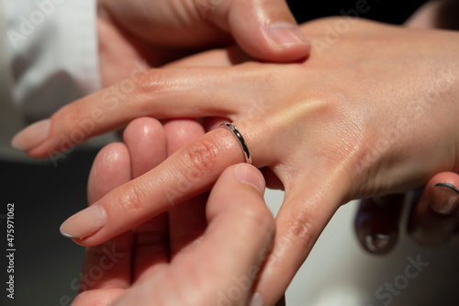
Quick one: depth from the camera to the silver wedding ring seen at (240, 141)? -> 225 mm
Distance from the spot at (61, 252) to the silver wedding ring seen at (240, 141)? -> 86 mm
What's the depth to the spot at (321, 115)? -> 236 mm
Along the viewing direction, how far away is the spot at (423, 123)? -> 241 mm
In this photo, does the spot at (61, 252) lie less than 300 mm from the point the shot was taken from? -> yes
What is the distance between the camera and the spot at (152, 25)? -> 284 mm
